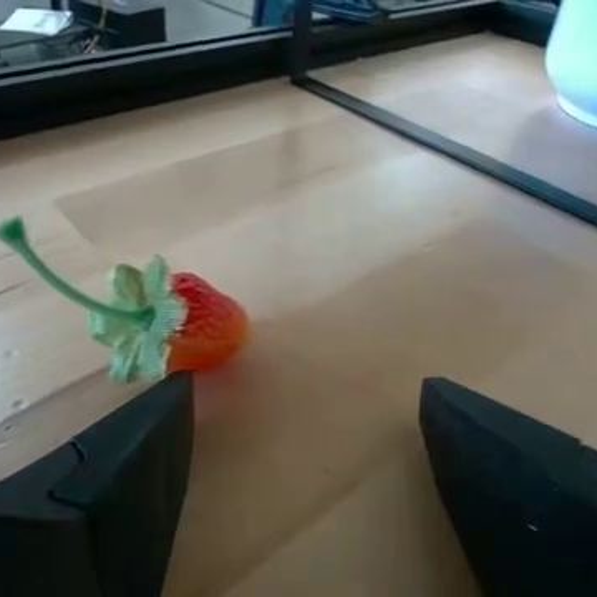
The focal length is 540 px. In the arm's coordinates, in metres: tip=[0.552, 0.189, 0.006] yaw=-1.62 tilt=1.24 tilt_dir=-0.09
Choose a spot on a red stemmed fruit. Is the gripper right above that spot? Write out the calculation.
Red stemmed fruit: at (201, 325)
Going straight down, the gripper lands at: (301, 432)
Error right in the image ≈ -0.024 m
Error up in the image ≈ 0.017 m
Image right, in the arm's axes = (cos(yaw), sin(yaw)) = (cos(-1.62), sin(-1.62)) = (-0.049, -0.999)
Image up, in the arm's axes = (-sin(yaw), cos(yaw)) = (0.999, -0.049)
Move = error right × image right + error up × image up = -0.024 × (-0.049, -0.999) + 0.017 × (0.999, -0.049) = (0.018, 0.023) m
Goal = tip + move = (0.552, 0.189) + (0.018, 0.023) = (0.570, 0.212) m
Length of the move = √(0.018² + 0.023²) = 0.029 m
Lined up (within 0.02 m)? 0.029 ≥ 0.02, so no
